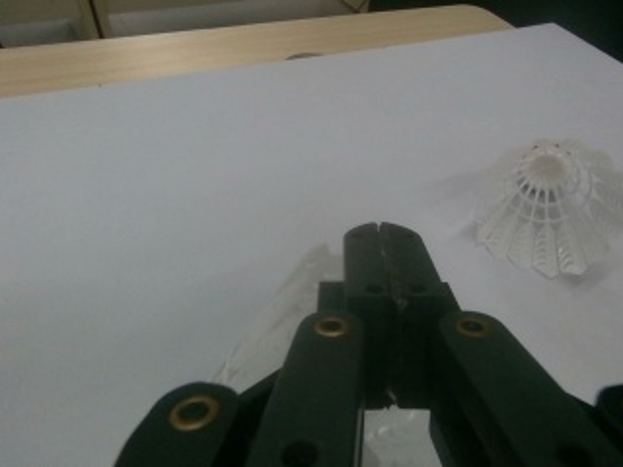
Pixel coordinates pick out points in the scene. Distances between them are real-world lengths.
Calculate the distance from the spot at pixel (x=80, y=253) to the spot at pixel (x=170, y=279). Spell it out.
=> Four centimetres
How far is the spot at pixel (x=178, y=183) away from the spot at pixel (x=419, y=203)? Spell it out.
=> Twelve centimetres
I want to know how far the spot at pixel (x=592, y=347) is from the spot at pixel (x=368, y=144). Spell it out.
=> Fifteen centimetres
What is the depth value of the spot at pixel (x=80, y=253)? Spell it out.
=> Eighteen centimetres
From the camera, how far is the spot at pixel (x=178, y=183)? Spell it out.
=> Twenty-one centimetres
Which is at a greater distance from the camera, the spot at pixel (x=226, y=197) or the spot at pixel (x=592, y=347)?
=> The spot at pixel (x=226, y=197)
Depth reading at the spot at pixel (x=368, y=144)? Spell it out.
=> Twenty-four centimetres
